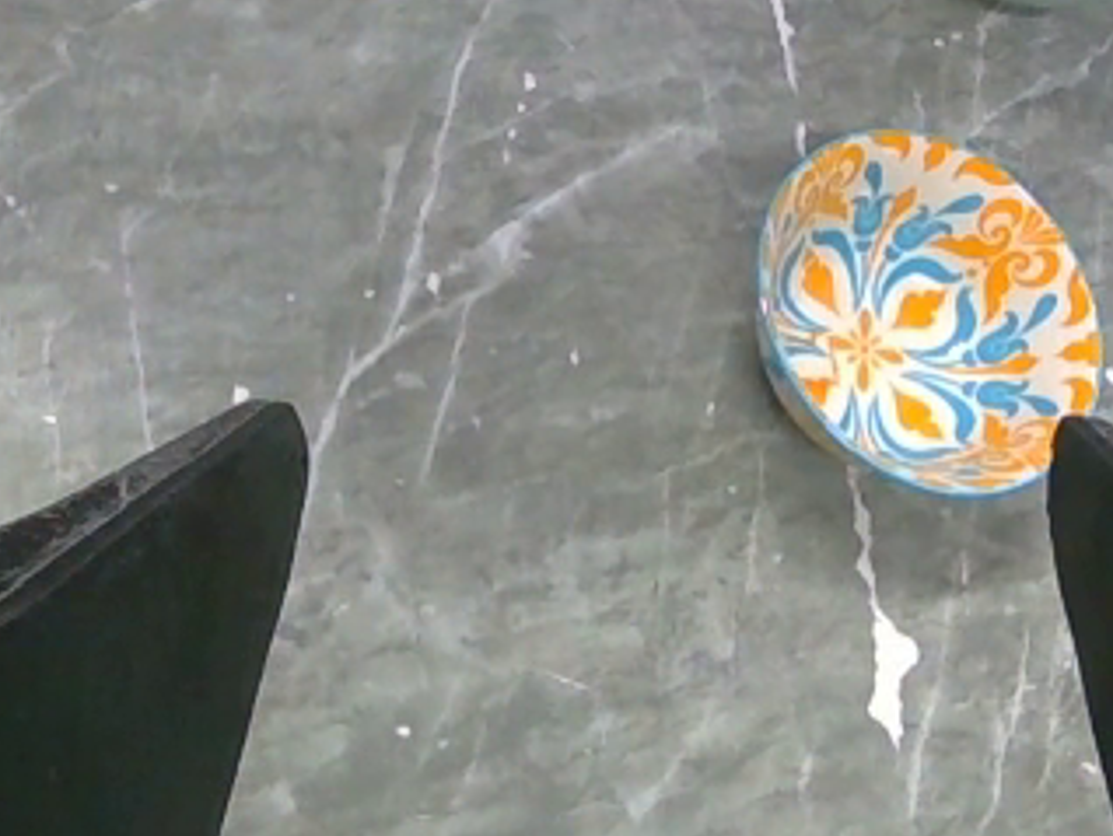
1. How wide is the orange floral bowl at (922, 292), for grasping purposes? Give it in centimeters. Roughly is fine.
12 cm
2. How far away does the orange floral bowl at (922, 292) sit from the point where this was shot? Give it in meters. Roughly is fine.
0.47 m
